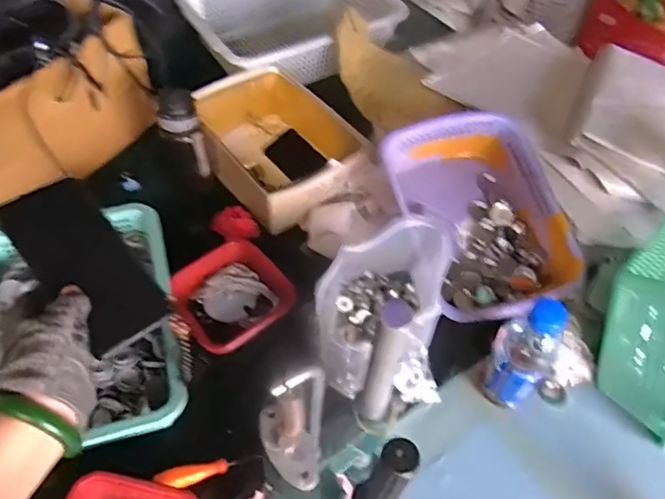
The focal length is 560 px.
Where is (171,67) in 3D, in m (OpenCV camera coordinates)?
(-0.387, -0.436, 1.341)

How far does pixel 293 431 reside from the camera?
0.44 m

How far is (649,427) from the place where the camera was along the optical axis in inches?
29.43

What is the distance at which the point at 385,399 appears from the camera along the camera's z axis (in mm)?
545

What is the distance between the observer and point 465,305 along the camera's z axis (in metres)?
0.87

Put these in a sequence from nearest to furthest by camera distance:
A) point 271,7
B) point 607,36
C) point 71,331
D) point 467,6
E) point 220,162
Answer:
point 71,331
point 220,162
point 271,7
point 607,36
point 467,6

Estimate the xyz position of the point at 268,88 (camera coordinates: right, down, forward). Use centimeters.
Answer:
(-12.3, -30.9, 107.6)

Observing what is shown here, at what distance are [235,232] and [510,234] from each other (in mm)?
456

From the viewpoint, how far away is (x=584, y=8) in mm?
2035

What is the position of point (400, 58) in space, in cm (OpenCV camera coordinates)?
(13.0, -36.6, 107.1)

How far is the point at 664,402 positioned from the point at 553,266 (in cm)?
25.1

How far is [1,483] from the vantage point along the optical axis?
1.154 ft

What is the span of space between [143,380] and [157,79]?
1.992 ft

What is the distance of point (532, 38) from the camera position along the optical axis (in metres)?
1.17

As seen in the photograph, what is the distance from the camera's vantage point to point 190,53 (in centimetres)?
136.2

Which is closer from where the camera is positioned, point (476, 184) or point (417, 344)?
point (417, 344)

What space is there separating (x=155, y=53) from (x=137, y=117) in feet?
0.46

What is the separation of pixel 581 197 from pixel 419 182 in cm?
25.8

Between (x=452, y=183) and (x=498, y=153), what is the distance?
0.09 m

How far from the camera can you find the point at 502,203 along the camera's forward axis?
942 millimetres

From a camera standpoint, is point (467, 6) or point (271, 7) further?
point (467, 6)

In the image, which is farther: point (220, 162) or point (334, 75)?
point (334, 75)

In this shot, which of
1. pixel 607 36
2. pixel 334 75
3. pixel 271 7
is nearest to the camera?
pixel 334 75
